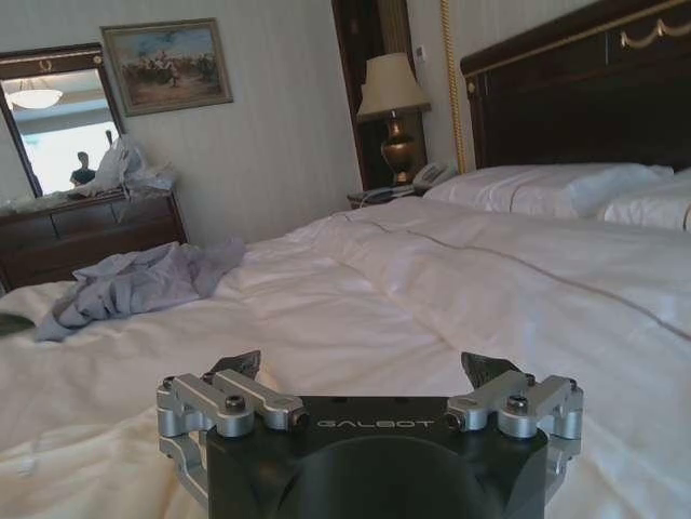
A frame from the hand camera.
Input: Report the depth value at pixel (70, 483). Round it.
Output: 45 cm
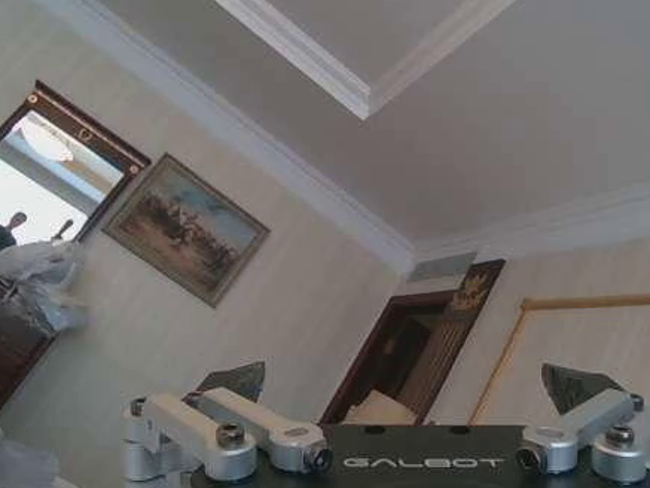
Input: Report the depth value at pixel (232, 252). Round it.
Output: 370 cm
